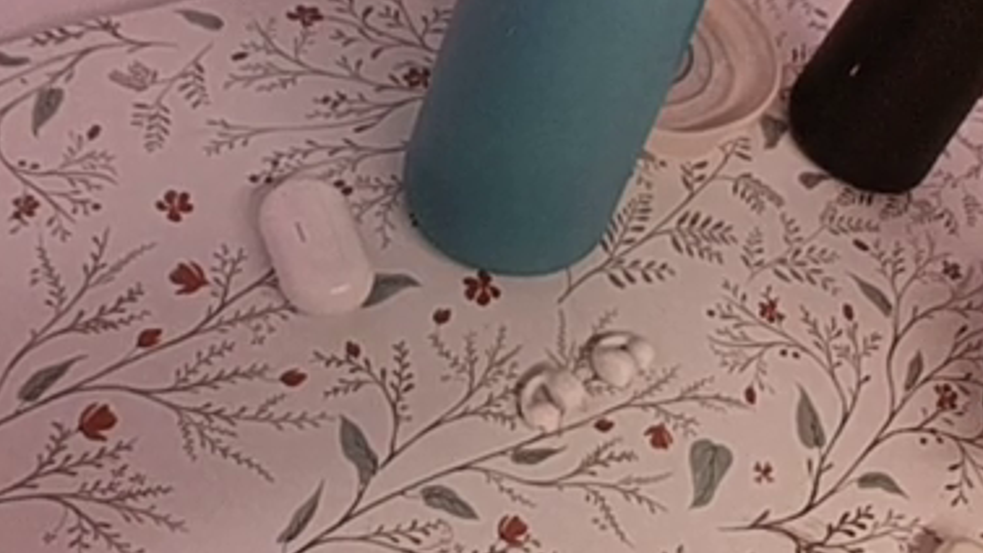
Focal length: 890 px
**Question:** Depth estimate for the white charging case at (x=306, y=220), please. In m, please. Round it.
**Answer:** 0.36

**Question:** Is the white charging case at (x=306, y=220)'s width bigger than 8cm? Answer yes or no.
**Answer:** No

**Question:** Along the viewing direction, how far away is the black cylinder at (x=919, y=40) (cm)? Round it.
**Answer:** 41

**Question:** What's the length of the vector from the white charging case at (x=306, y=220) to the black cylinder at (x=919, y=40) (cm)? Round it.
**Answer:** 31

